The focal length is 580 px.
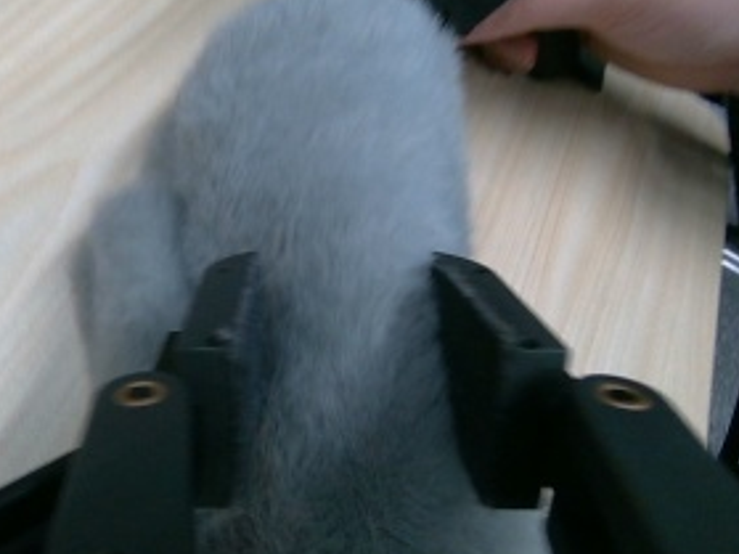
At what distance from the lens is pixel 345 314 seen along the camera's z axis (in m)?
0.10

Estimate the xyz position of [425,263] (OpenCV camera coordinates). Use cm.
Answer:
(1.0, -0.2, 10.8)

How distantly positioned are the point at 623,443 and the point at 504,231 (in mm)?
174

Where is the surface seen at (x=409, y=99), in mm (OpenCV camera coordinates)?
(10, -46, 151)

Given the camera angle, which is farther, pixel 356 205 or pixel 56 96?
pixel 56 96

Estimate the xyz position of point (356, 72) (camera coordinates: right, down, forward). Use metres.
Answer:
(-0.004, -0.054, 0.153)

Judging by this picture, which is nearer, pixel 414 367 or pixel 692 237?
pixel 414 367

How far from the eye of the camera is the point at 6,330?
6.04 inches

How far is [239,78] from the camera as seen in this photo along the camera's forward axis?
15.4cm

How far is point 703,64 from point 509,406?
0.709ft

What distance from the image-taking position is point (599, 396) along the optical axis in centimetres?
7.3

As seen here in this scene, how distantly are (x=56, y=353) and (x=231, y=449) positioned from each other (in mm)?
109

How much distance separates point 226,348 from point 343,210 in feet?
0.16

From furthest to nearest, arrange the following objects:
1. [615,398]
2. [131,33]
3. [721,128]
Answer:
1. [721,128]
2. [131,33]
3. [615,398]

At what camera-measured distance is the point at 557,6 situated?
0.21 m

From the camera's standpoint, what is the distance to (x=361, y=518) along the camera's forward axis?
90mm

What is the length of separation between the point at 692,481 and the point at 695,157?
0.28 metres

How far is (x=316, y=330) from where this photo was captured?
9.9 cm

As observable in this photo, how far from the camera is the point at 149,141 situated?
0.20 meters

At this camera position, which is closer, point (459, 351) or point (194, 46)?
point (459, 351)

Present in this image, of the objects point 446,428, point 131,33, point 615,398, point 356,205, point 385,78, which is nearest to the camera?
point 615,398

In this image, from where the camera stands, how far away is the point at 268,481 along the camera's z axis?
0.300 feet

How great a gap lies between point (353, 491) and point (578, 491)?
0.116 ft
